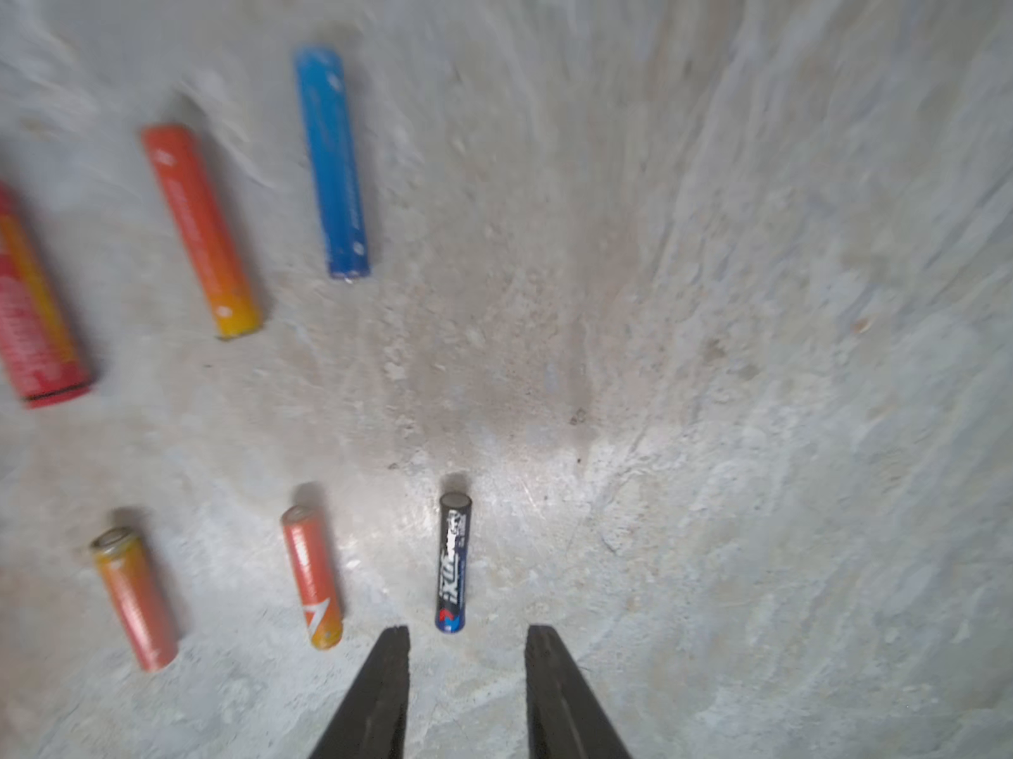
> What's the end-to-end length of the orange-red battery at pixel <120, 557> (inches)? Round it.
2 in
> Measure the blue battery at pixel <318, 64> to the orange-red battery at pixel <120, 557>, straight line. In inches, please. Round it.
5 in
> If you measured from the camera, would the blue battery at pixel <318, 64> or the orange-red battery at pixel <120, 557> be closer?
the blue battery
